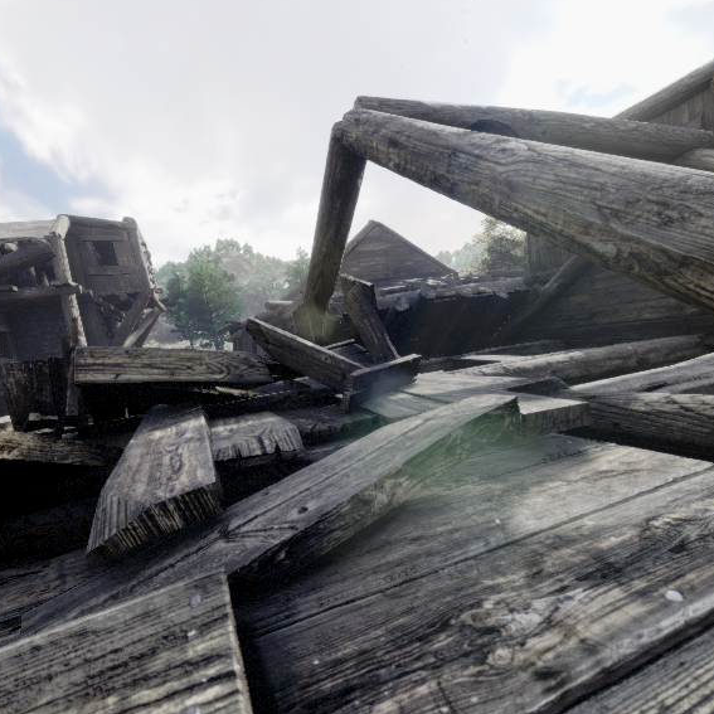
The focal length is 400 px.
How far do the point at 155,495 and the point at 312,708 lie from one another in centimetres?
78

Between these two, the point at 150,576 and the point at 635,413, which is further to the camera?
the point at 635,413

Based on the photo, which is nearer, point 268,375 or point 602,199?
point 602,199

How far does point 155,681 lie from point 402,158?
331 cm

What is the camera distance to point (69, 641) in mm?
725

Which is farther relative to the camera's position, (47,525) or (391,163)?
(391,163)

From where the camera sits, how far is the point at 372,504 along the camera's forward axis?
1.19 metres

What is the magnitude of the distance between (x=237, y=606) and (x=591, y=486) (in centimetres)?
118

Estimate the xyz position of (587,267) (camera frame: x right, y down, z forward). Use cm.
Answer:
(403, -157, 711)

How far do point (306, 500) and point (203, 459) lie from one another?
50cm

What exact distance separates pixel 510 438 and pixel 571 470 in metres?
0.53

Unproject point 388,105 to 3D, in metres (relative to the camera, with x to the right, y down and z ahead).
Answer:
(0.34, -2.78, 4.42)

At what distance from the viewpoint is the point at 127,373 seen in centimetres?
222

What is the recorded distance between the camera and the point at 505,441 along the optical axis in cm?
206

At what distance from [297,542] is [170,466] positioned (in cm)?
69

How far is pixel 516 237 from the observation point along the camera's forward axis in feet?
75.6

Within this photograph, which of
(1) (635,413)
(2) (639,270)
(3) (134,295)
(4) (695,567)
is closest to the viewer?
(4) (695,567)

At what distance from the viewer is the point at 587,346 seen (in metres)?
7.09

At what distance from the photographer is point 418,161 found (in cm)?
290

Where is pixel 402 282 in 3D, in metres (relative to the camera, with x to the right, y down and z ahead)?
(2.06, -3.40, 18.39)

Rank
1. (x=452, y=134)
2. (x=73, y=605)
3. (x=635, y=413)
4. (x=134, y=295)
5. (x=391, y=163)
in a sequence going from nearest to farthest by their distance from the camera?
(x=73, y=605)
(x=635, y=413)
(x=452, y=134)
(x=391, y=163)
(x=134, y=295)

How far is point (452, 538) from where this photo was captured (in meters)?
1.18

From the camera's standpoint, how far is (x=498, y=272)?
21865 millimetres
